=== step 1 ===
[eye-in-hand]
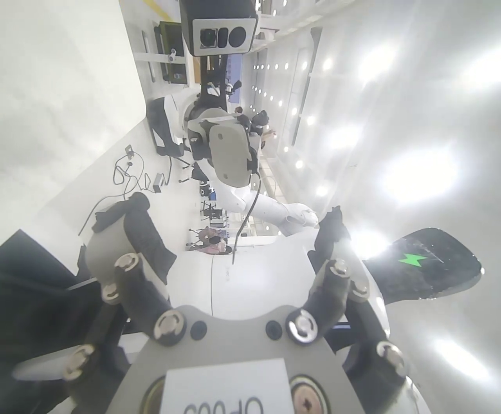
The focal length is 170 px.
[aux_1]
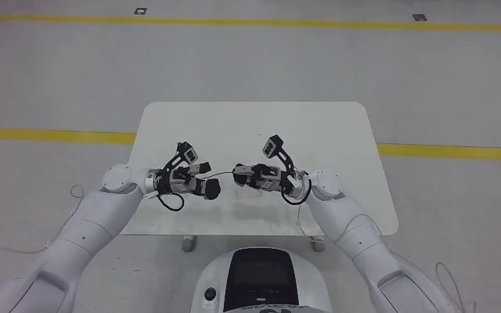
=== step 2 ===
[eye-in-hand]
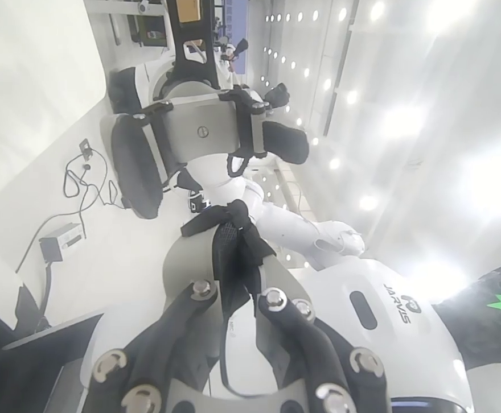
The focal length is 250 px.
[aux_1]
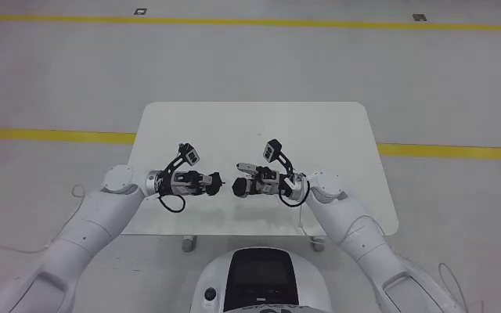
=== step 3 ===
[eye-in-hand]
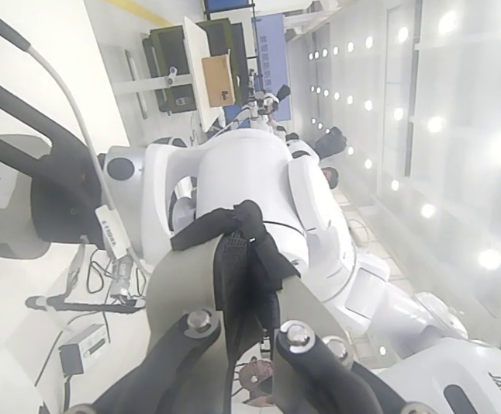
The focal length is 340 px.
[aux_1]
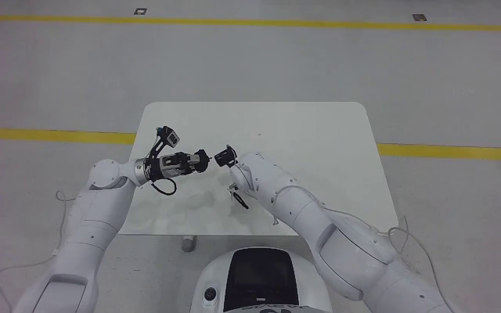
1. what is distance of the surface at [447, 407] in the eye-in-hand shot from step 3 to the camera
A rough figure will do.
Depth: 403 mm.
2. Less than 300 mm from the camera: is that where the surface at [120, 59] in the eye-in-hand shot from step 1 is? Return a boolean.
false
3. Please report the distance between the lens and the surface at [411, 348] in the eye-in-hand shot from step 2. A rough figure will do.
361 mm, roughly.
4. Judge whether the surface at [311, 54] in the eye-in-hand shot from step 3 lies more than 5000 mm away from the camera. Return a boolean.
true
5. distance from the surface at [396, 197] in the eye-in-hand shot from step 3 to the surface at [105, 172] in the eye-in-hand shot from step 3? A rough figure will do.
About 6815 mm, straight-line.
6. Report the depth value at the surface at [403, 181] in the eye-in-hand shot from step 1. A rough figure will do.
Roughly 3407 mm from the viewpoint.
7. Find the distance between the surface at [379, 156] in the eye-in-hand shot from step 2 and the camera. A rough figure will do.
Close to 4948 mm.
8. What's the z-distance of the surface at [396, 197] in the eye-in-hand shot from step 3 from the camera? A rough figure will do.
It's about 6418 mm away.
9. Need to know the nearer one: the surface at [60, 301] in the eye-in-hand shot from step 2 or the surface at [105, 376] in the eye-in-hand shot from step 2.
The nearer one is the surface at [105, 376] in the eye-in-hand shot from step 2.
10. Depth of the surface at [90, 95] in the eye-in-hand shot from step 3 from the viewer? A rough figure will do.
I'd say 617 mm.
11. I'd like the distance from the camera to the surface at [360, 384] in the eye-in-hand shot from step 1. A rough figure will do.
Looks like 61 mm.
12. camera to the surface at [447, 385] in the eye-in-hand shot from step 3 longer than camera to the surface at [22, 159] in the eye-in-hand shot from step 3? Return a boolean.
true
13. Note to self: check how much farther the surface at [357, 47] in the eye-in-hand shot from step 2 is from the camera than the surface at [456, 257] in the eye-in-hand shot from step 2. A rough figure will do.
My estimate is 1599 mm.
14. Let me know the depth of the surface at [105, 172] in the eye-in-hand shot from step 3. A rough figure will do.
Roughly 199 mm from the viewpoint.
